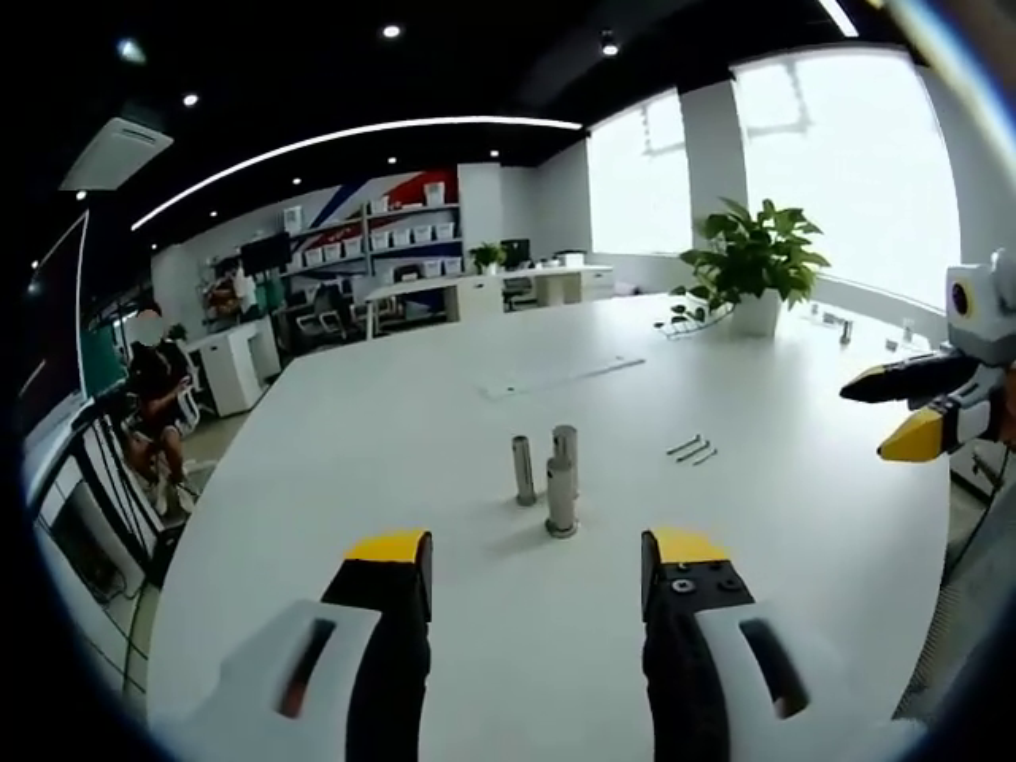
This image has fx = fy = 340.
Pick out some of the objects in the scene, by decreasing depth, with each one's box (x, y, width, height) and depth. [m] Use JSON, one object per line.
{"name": "white storage bin", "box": [424, 183, 20, 23], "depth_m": 4.622}
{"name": "white storage bin", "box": [370, 230, 21, 21], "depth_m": 4.538}
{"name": "green potted plant", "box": [470, 243, 36, 32], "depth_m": 3.327}
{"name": "white desk", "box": [365, 265, 248, 75], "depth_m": 2.922}
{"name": "black monitor", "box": [240, 232, 52, 43], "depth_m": 2.817}
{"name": "green potted plant", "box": [672, 198, 157, 139], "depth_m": 0.625}
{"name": "metal cylinder", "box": [511, 435, 26, 71], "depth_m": 0.281}
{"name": "metal cylinder", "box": [552, 424, 27, 73], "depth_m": 0.261}
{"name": "metal cylinder", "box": [545, 457, 33, 81], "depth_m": 0.238}

